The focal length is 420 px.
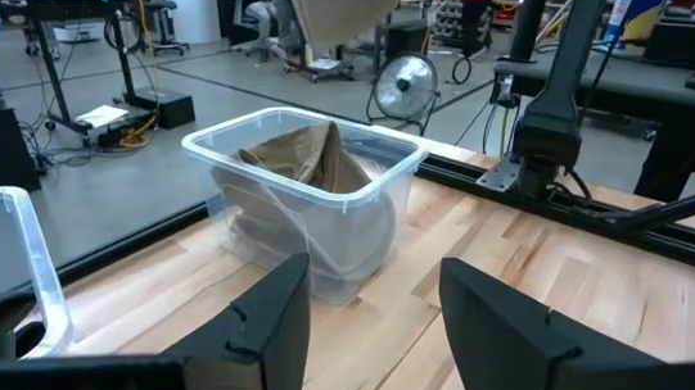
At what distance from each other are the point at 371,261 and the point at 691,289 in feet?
1.337

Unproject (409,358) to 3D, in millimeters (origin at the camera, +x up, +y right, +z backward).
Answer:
(-167, 63, -422)

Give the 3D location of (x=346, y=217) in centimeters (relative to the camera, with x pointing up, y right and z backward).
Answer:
(-2.2, -0.2, -41.4)

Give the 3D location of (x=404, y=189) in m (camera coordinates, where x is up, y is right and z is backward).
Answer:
(0.007, 0.069, -0.515)

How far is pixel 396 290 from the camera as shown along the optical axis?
51.1 cm

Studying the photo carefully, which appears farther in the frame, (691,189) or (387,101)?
(387,101)

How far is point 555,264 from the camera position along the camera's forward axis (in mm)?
567

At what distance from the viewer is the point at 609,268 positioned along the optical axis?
56.3 centimetres

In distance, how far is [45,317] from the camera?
24.8cm

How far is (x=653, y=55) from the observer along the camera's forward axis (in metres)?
1.043

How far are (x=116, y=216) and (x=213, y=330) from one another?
8.018ft

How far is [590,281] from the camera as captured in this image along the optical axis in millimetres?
536

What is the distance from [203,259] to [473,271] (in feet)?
1.625

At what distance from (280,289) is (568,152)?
0.620 metres

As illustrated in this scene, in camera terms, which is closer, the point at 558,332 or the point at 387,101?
the point at 558,332

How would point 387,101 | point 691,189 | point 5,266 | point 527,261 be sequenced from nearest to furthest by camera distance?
1. point 5,266
2. point 527,261
3. point 691,189
4. point 387,101

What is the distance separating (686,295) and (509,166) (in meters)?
0.321

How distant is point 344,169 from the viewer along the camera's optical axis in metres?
0.526

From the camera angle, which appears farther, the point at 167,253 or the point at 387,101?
the point at 387,101

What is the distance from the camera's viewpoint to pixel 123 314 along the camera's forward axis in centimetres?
44.3

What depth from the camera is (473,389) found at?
0.281 ft

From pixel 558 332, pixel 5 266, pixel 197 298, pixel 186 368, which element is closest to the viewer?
pixel 186 368

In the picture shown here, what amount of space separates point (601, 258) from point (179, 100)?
3486 millimetres
